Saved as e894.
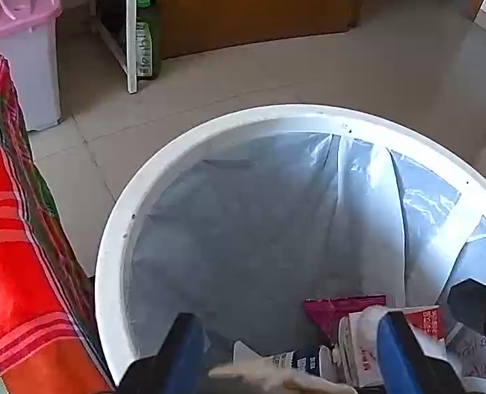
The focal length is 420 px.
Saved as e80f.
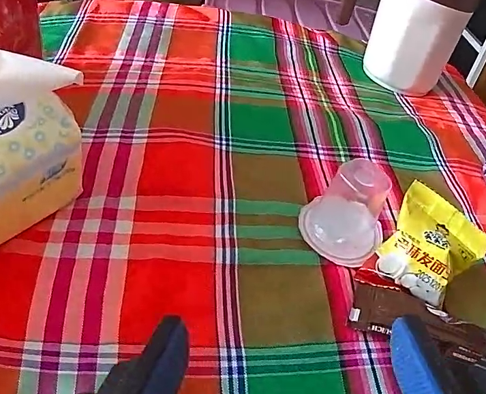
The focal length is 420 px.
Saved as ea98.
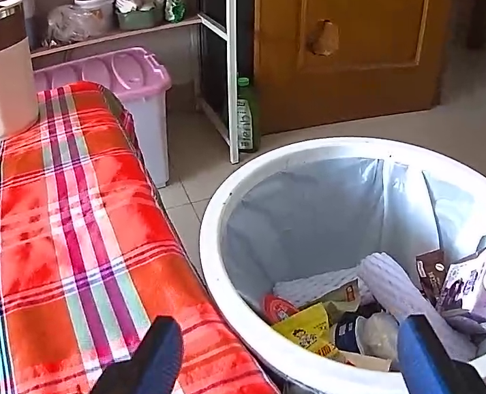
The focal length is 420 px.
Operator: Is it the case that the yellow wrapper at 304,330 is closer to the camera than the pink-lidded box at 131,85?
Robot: Yes.
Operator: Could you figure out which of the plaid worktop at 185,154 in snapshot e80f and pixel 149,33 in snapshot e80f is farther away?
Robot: Pixel 149,33 in snapshot e80f.
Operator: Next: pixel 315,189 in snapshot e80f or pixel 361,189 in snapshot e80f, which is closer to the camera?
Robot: Pixel 361,189 in snapshot e80f.
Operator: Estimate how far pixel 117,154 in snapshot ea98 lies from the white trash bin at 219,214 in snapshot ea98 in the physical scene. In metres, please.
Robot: Around 0.132 m.
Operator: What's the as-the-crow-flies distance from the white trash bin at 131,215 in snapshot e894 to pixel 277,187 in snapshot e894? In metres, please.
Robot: Around 0.113 m.
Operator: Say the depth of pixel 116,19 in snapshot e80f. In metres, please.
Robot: Around 0.351 m.
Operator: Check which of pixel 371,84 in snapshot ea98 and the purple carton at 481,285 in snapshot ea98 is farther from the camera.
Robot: Pixel 371,84 in snapshot ea98.
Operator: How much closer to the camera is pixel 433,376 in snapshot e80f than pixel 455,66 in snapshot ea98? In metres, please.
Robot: 2.033 m.
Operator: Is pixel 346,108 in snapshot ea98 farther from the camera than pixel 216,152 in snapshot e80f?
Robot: Yes.
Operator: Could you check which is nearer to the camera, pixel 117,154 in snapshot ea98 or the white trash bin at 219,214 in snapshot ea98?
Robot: The white trash bin at 219,214 in snapshot ea98.
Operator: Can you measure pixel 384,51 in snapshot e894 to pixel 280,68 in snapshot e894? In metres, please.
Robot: Around 0.504 m.
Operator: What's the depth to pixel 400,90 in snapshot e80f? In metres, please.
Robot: Around 0.354 m.
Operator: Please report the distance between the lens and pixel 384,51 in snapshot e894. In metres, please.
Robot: Around 1.497 m.
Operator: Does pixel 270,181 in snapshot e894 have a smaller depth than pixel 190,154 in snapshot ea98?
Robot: Yes.
